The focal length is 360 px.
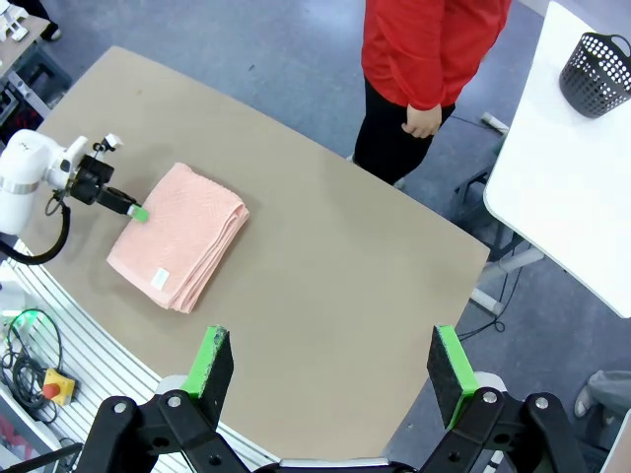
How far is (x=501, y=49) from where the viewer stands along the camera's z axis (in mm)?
2093

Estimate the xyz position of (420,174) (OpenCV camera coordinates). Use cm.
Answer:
(54.6, -36.0, 179.8)

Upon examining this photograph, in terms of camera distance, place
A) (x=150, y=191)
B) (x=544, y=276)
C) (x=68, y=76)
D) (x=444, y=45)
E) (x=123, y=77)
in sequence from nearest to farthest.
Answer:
(x=444, y=45) < (x=150, y=191) < (x=123, y=77) < (x=544, y=276) < (x=68, y=76)

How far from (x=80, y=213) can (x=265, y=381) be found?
1.896 ft

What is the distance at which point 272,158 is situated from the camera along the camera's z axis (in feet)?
2.500

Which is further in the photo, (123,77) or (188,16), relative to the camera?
(188,16)

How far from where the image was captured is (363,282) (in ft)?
2.300

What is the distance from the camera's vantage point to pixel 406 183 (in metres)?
1.780

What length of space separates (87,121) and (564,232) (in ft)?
4.208

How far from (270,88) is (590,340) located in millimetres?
2372

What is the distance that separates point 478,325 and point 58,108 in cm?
193.3

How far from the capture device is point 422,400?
60.74 inches

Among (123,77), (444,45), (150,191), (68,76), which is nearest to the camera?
(444,45)

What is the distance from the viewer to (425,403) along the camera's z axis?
5.051ft

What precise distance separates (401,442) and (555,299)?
113.6cm

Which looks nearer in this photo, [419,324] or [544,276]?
[419,324]

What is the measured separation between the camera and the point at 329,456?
0.609 metres

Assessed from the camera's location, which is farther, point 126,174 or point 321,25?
point 321,25

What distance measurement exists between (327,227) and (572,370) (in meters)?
1.807

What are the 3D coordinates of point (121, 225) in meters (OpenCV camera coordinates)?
(-0.434, -0.040, 0.711)

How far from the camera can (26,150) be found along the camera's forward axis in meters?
0.436

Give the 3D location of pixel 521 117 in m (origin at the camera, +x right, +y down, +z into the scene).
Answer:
(0.570, -0.350, 0.836)

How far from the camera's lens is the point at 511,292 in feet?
5.434
